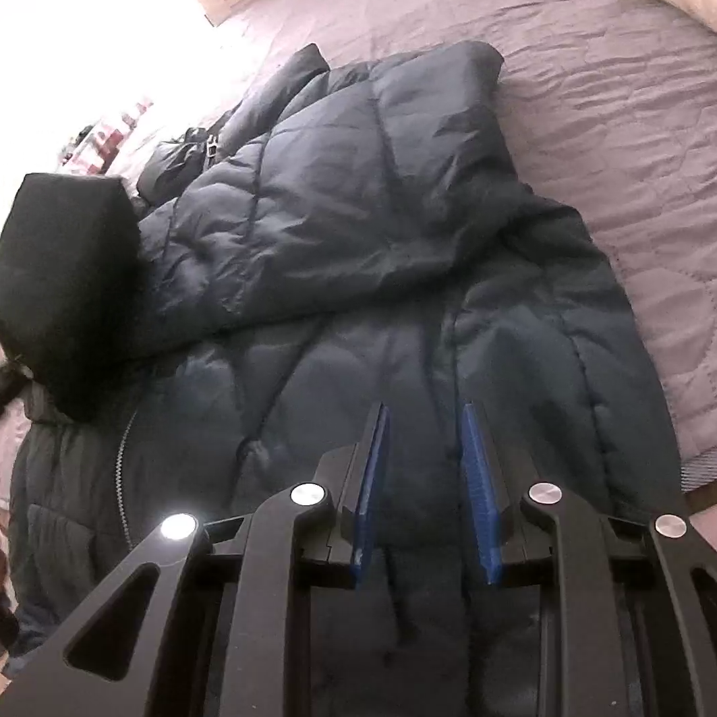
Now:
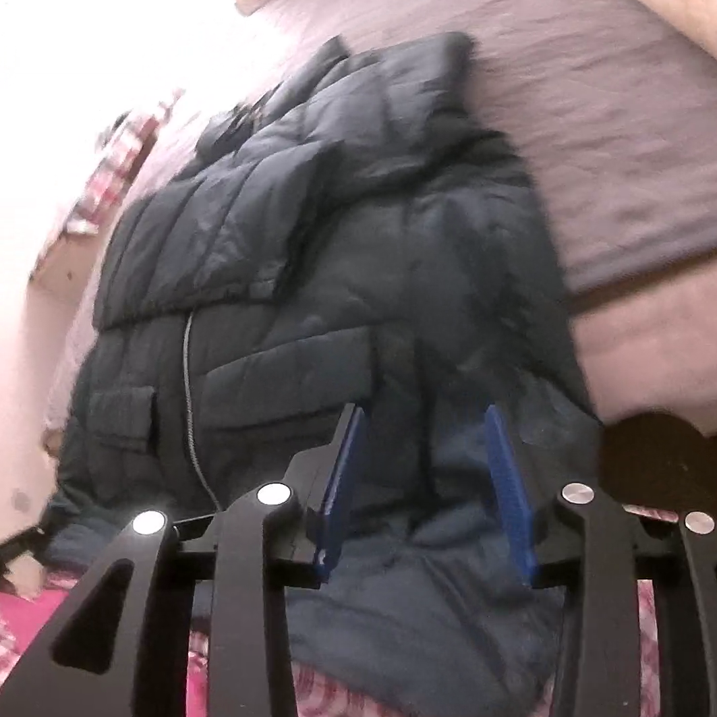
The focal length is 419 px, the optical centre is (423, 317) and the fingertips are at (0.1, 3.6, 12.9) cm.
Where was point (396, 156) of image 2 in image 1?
[406, 240]
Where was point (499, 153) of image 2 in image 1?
[572, 246]
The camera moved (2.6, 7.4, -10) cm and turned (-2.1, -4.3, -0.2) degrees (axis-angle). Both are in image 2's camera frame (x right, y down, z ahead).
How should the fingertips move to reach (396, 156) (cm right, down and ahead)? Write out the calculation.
In image 1: (406, 240)
Lens distortion: too large to triangulate
Estimated depth ~ 28.6 cm
Right of the camera ~ -1.9 cm
Down from the camera ~ -11.7 cm
Offset = (right, down, depth) - fingertips = (-1.9, -11.7, 28.6) - (0.1, 3.6, 12.9) = (-2.0, -15.3, 15.7) cm
If I closed now, would that point be between the fingertips? no
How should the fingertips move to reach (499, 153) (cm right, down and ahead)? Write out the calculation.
In image 1: (572, 246)
Lens distortion: small
With the camera's turn undone = (572, 246) rotated by (2.1, 4.3, 0.2) degrees = (610, 228)
Parallax in x = 610 - 499 = 111 px
Pixels from centre = 610 - 423 = 187 px
Depth = (focal length * move right - pixels from centre * move ahead) / parallax = (419 * 2.6 - 187 * (-10)) / 111 = (1089.4 - (-1870)) / 111 = 2959.4 / 111 = 26.7 cm
Right of the camera ~ 5.2 cm
Down from the camera ~ -11.2 cm
Offset = (right, down, depth) - fingertips = (5.2, -11.2, 26.7) - (0.1, 3.6, 12.9) = (5.1, -14.8, 13.8) cm
If I closed now, would that point be between the fingertips? no
